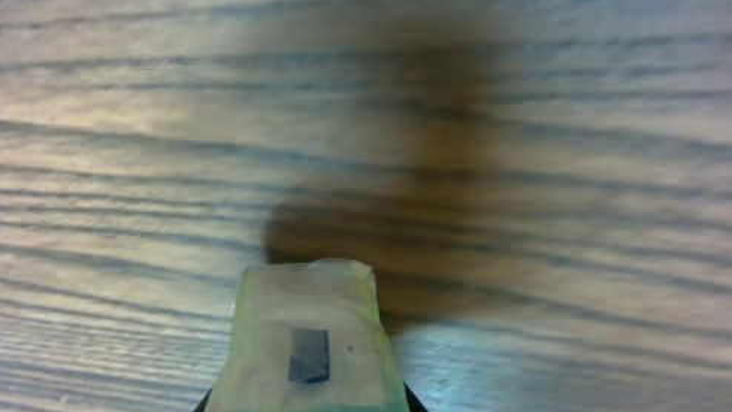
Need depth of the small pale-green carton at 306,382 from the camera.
6.6 centimetres
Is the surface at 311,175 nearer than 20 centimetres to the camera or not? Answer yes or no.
Yes
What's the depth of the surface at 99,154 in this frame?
10.2 centimetres
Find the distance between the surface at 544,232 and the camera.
9.8 centimetres
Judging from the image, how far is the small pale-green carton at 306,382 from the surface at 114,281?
7.0 centimetres
